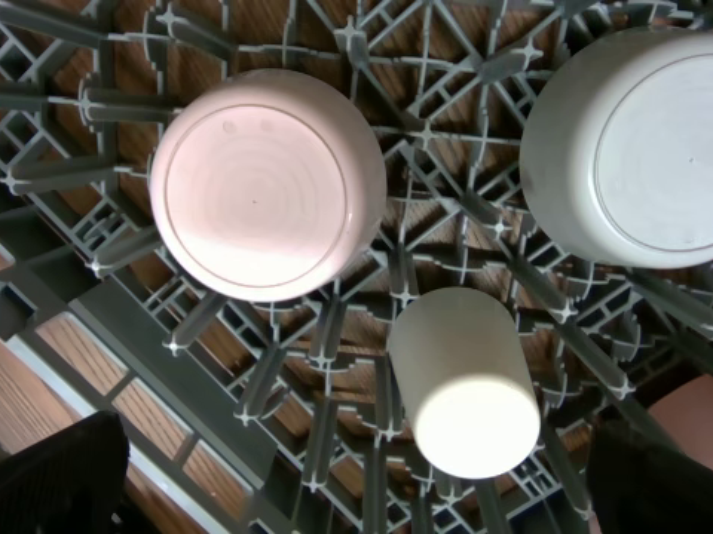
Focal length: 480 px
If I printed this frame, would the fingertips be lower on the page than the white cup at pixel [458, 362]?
Yep

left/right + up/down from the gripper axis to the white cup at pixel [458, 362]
45 millimeters right, 61 millimeters down

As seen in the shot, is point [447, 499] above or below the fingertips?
Below

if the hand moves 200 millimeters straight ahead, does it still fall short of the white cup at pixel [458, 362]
Nope

